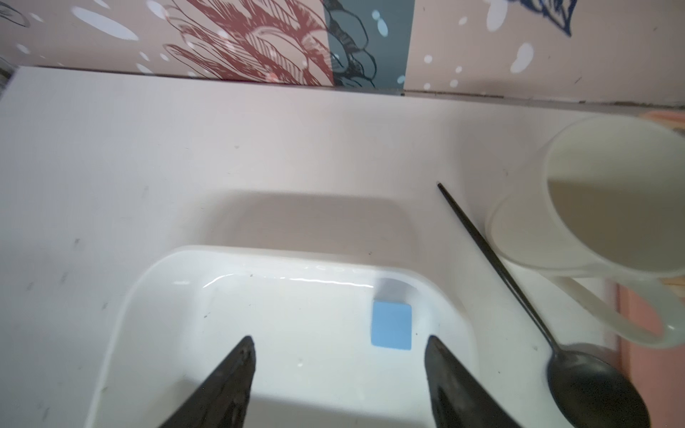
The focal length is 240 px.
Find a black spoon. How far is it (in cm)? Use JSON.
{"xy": [598, 398], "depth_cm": 16.7}
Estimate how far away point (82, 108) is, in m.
0.32
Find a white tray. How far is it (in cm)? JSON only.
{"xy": [212, 295], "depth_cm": 23.2}
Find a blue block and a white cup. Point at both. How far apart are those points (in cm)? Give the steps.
Blue block: pixel (391, 318), depth ≈ 18.3 cm
White cup: pixel (607, 168), depth ≈ 15.2 cm
Difference across the image ≈ 16.5 cm
Depth difference = 18.3 − 15.2 = 3.1 cm
Total distance = √(difference across the image² + depth difference²) = √(16.5² + 3.1²) = 16.8 cm
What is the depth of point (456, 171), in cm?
24.0
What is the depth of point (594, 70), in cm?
24.0
